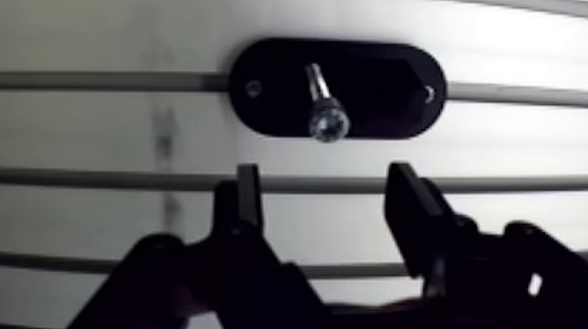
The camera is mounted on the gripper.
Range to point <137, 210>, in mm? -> 266
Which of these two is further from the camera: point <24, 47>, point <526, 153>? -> point <526, 153>
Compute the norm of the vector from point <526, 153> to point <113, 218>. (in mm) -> 223
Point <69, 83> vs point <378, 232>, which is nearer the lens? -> point <69, 83>
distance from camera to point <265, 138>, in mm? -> 262
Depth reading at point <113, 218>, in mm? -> 265
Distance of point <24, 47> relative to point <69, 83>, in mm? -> 28
